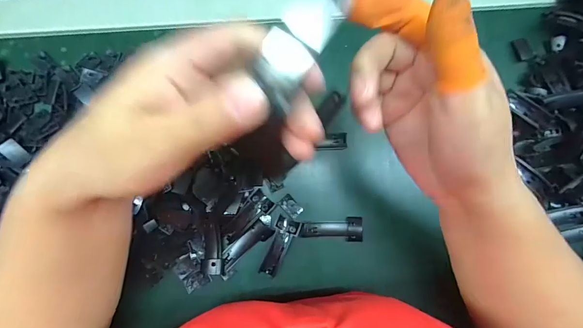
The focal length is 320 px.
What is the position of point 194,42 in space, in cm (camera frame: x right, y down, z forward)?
(-4.2, -5.2, 14.0)

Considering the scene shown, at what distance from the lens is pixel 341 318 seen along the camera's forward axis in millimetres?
224

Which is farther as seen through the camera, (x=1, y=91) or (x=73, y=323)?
(x=1, y=91)

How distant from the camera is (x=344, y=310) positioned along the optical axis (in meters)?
0.232

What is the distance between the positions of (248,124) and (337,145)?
204 mm

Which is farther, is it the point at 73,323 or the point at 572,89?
the point at 572,89

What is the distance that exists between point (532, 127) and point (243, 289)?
339 millimetres

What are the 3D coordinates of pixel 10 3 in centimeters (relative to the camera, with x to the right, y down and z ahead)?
(-26.6, -15.2, 30.8)

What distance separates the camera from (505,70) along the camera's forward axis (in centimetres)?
36.1

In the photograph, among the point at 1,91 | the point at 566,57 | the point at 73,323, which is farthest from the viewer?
the point at 566,57

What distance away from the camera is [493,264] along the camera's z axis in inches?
8.88

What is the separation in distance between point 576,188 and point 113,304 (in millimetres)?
459

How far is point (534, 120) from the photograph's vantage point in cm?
33.4

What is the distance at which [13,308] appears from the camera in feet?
0.666

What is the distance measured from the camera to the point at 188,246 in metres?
0.319

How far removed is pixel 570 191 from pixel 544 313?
0.175m

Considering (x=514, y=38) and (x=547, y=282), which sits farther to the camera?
(x=514, y=38)

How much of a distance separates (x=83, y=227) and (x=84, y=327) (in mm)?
103

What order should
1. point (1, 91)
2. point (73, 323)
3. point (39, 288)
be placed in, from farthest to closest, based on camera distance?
point (1, 91) > point (73, 323) > point (39, 288)

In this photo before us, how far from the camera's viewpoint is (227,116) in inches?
5.49

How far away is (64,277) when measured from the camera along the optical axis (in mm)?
209

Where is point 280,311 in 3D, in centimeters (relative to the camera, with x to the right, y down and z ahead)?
(-0.8, 10.6, 23.4)

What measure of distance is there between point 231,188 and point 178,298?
121mm
